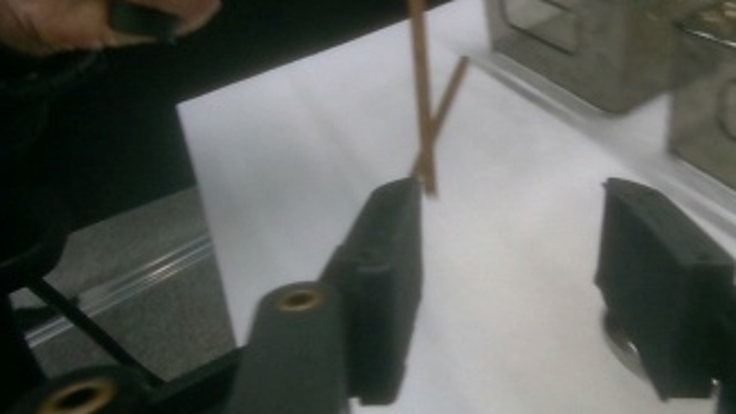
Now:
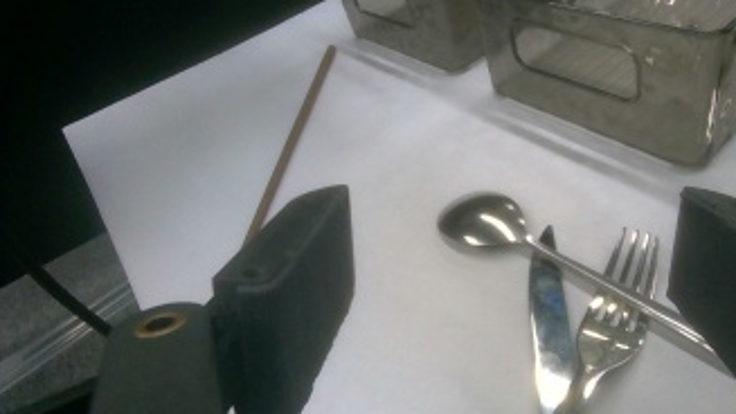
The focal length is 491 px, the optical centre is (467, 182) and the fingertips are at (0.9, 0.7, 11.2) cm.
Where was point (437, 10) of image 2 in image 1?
[612, 41]
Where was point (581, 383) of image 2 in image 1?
out of view
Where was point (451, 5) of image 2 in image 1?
[631, 39]
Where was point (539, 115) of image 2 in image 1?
[726, 193]
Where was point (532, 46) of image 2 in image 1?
out of view
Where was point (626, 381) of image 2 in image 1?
out of view
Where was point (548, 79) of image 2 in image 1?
out of view
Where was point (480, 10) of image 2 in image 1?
[675, 53]
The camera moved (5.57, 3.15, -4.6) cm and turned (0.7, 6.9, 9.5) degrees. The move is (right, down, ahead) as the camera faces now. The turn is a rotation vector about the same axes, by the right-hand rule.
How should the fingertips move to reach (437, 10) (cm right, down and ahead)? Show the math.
Same point in image 1: (612, 41)
Lens distortion: small
Without the rotation = (612, 41) rotated by (-0.7, -6.9, -9.5) degrees = (526, 34)
Shift in x = 526 - 437 = 89 px
Pixels from centre = 526 - 467 = 59 px
Depth = (focal length · move right - pixels from centre · move ahead) / shift = (491 · 5.57 - 59 · (-4.6)) / 89 = (2734.87 - (-271.4)) / 89 = 3006.27 / 89 = 33.8 cm
Right of the camera = (x - centre x) · depth / focal length = (437 - 467) · 33.8 / 491 = -2.1 cm
Down from the camera = (y - centre y) · depth / focal length = (10 - 182) · 33.8 / 491 = -11.8 cm
From the fingertips = (right, down, depth) - fingertips = (-2.1, -11.8, 33.8) - (0.9, 0.7, 11.2) = (-3.0, -12.5, 22.6) cm
Between the fingers? no
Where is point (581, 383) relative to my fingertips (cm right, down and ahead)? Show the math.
Same point in image 1: out of view, so can't triangulate
Depth ≈ 17.4 cm
Right of the camera = (x - centre x) · depth / focal length = (581 - 467) · 17.4 / 491 = 4.0 cm
Down from the camera = (y - centre y) · depth / focal length = (383 - 182) · 17.4 / 491 = 7.1 cm
From the fingertips = (right, down, depth) - fingertips = (4.0, 7.1, 17.4) - (0.9, 0.7, 11.2) = (3.1, 6.4, 6.2) cm
Between the fingers? no
